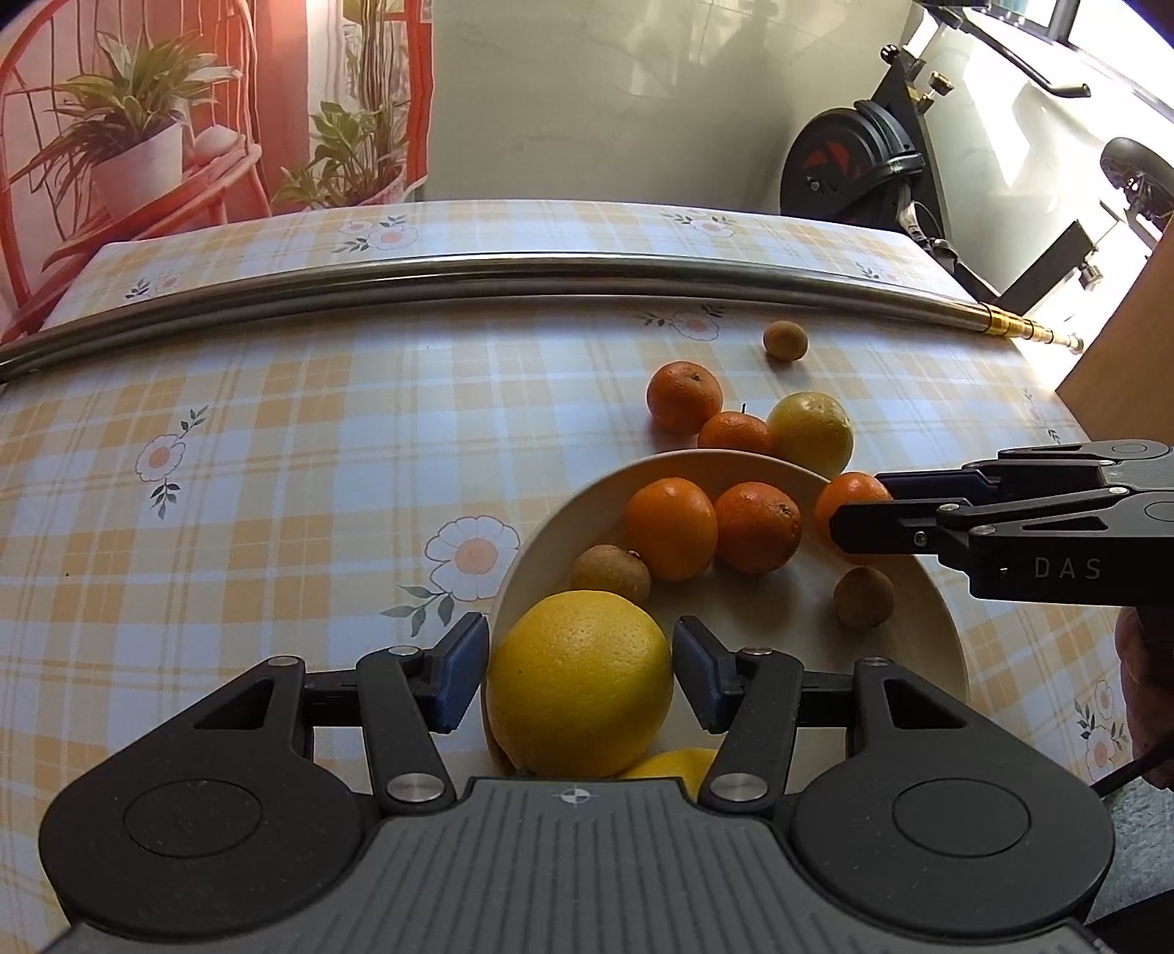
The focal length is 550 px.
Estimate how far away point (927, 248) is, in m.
0.688
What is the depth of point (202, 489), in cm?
21.7
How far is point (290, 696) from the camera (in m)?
0.077
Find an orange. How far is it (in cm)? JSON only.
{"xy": [670, 521], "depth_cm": 20.2}
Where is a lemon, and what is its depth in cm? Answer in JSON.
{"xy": [808, 425], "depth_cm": 24.0}
